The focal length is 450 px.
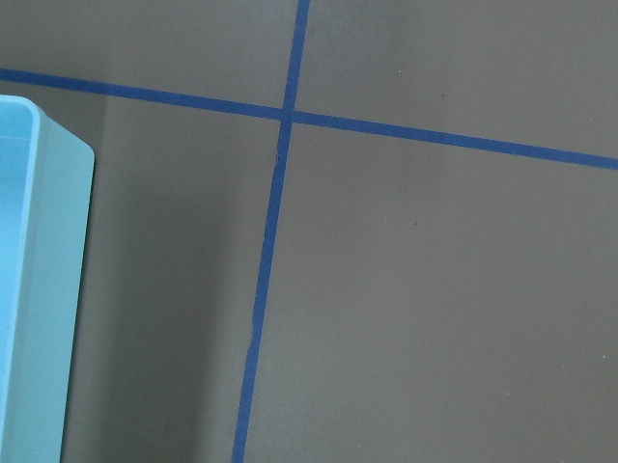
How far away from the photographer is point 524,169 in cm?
40.8

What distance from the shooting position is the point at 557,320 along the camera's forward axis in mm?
408

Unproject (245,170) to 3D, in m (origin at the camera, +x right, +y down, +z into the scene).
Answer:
(-0.056, -0.053, 0.394)

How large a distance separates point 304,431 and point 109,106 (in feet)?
1.09

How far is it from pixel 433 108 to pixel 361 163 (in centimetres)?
8.3

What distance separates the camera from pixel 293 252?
1.297 feet

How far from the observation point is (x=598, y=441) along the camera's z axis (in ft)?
1.34

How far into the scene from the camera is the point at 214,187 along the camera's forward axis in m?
0.39

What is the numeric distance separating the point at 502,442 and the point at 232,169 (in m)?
0.35

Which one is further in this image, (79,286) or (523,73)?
(523,73)

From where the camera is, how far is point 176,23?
1.287 feet

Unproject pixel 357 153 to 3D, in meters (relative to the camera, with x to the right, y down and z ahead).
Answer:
(0.044, -0.068, 0.400)

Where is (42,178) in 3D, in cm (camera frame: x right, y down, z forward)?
(-17.8, -3.4, 29.7)

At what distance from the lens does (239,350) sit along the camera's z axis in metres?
0.39

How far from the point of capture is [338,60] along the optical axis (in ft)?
1.31

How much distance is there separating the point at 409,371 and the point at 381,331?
0.146 ft

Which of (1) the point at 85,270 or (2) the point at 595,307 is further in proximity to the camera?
(2) the point at 595,307

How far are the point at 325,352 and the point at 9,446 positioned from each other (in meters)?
0.24

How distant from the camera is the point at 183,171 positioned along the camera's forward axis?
1.282ft

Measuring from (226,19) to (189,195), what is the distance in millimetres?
159
